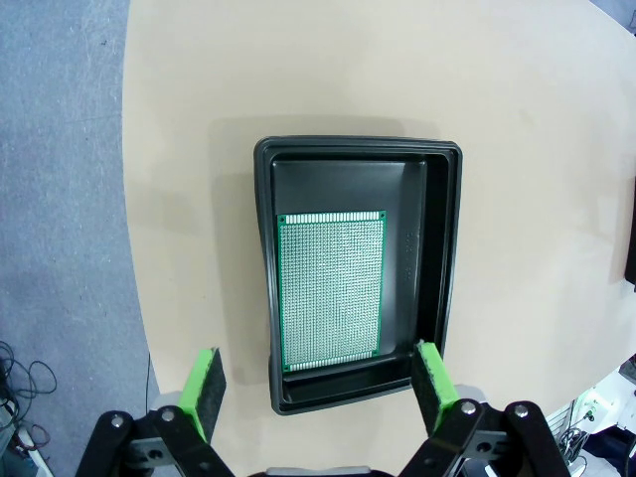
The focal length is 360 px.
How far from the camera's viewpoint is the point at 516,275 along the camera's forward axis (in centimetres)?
31.7

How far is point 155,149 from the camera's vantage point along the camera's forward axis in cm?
20.3

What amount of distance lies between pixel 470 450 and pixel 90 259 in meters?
1.178

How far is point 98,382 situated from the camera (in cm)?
106.7

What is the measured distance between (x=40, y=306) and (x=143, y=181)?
1157 millimetres

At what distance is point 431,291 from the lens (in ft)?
0.850

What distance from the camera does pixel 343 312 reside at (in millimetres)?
262

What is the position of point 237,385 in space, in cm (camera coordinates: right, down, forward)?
(-6.3, 10.8, 25.5)

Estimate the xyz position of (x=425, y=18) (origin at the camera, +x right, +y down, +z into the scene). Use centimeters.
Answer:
(8.4, -17.7, 23.4)

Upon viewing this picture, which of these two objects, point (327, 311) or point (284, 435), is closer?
point (327, 311)

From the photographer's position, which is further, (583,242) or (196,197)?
(583,242)

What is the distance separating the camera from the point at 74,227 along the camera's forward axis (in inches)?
37.14

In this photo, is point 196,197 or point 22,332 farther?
point 22,332

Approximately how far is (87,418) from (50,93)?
1185 mm

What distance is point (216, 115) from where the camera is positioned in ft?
0.688

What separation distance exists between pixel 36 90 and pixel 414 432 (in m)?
1.293

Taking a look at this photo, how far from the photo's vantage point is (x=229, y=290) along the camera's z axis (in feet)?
0.780
